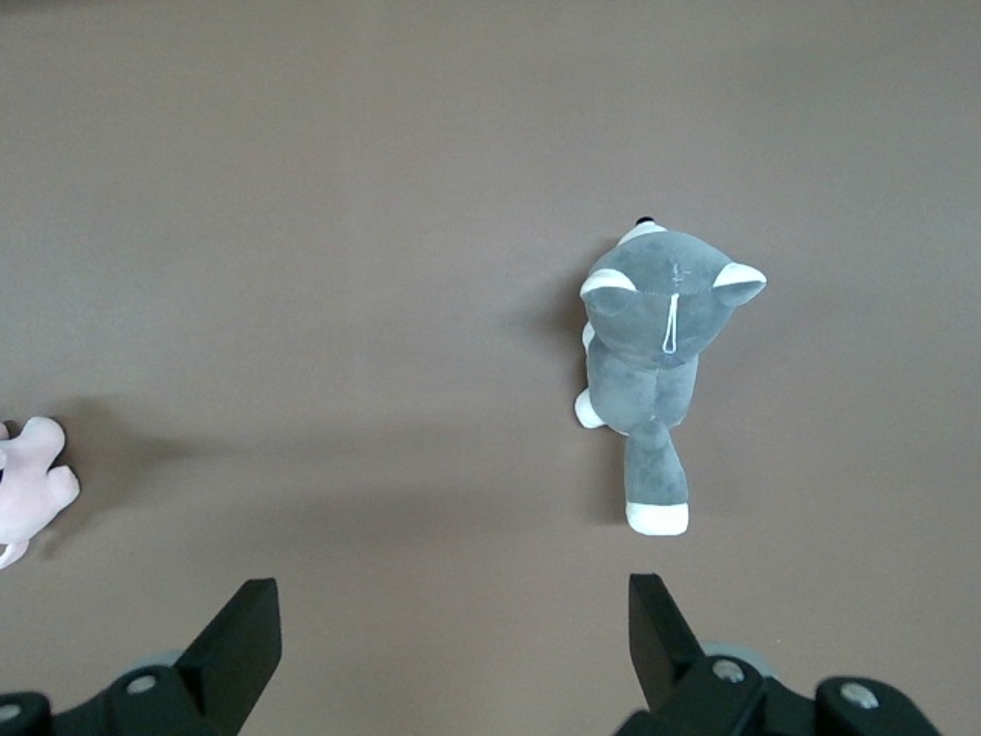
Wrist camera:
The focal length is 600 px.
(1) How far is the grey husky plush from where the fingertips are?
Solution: 332 millimetres.
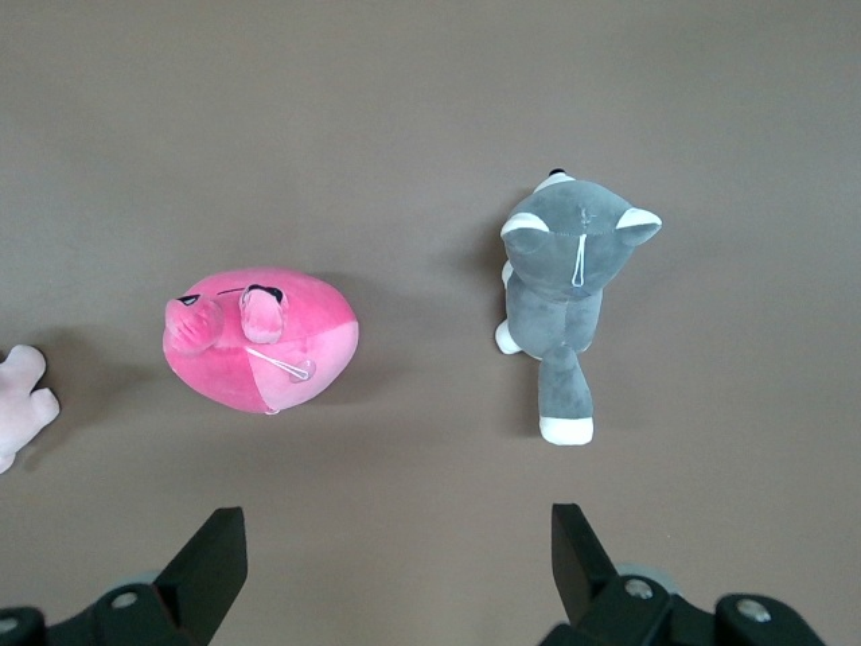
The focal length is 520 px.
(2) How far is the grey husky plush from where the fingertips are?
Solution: 341 millimetres.
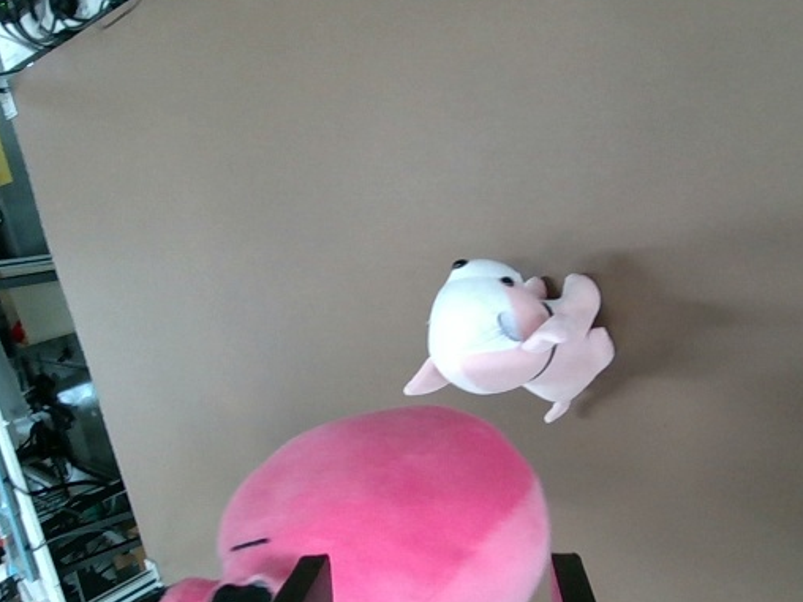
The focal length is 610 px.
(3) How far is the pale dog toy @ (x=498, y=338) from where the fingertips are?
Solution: 314 millimetres.
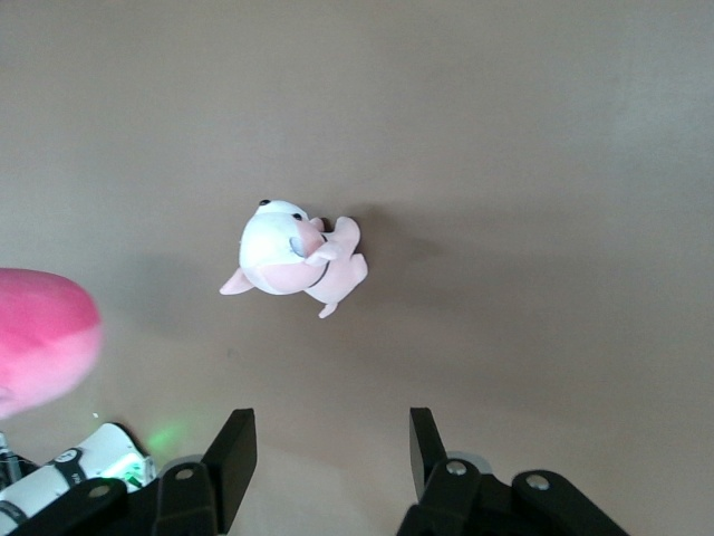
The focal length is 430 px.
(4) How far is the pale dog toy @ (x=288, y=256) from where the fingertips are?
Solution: 330 millimetres.
